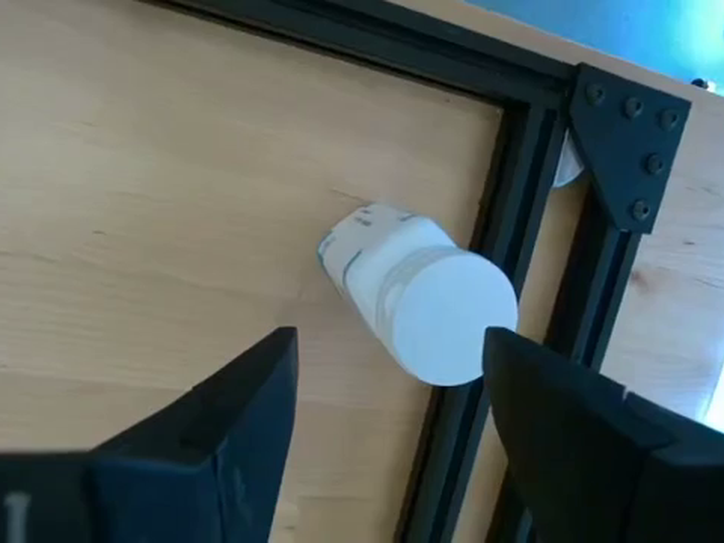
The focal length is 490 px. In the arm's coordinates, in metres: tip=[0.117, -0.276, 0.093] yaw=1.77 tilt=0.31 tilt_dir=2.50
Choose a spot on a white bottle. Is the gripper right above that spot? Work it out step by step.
White bottle: pixel (430, 294)
Spot straight below the gripper: (332, 294)
Gap right in the image ≈ 0.019 m
Gap up in the image ≈ 0.007 m
Image right, in the arm's axes = (cos(yaw), sin(yaw)) = (cos(1.77), sin(1.77)) = (-0.198, 0.980)
Image up, in the arm's axes = (-sin(yaw), cos(yaw)) = (-0.980, -0.198)
Move = gap right * image right + gap up * image up = 0.019 * (-0.198, 0.980) + 0.007 * (-0.980, -0.198) = (-0.011, 0.017) m
Target = tip + move = (0.117, -0.276) + (-0.011, 0.017) = (0.106, -0.259) m
Length of the move = sqrt((-0.011)^2 + 0.017^2) = 0.02025 m
Lined up (within 0.02 m)? 0.02025 >= 0.02, so no
